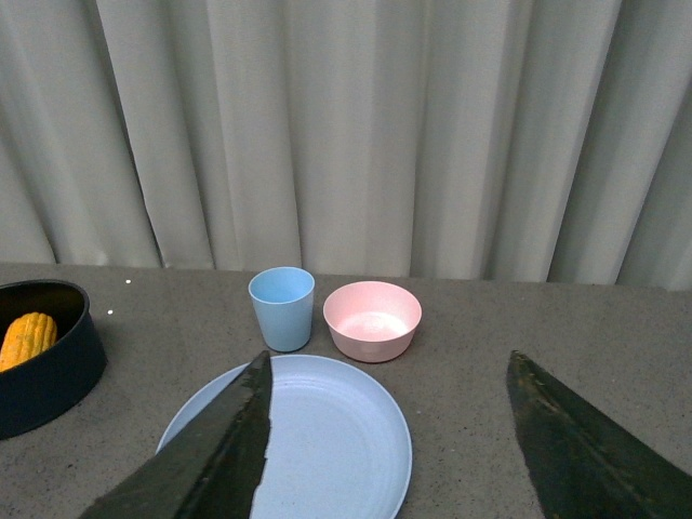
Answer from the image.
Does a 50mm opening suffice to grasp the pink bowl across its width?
no
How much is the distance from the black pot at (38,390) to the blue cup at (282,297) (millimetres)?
271mm
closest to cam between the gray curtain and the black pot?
the black pot
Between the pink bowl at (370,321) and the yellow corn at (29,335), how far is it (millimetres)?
404mm
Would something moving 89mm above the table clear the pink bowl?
yes
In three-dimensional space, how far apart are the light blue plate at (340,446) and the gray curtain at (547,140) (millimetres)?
468mm
